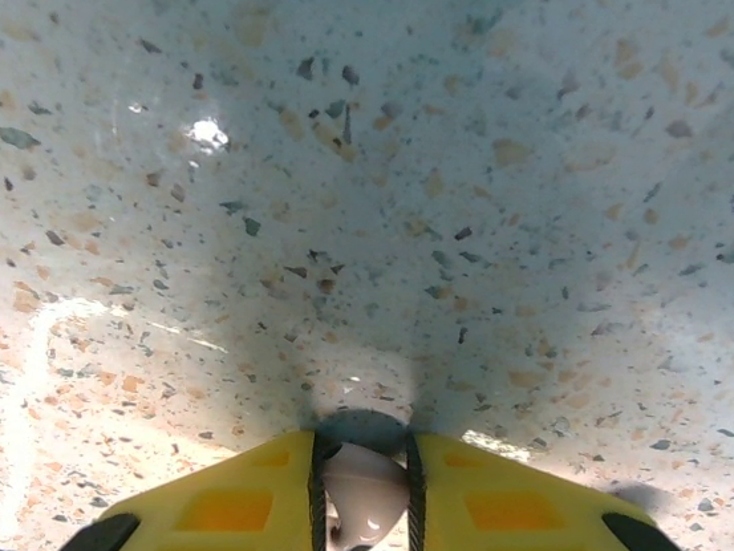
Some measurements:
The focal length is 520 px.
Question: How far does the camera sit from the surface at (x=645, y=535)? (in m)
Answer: 0.058

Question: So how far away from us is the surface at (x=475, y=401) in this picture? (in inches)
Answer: 3.3

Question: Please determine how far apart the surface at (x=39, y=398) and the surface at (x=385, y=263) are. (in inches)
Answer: 2.6

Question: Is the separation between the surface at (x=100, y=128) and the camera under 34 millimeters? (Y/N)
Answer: N.

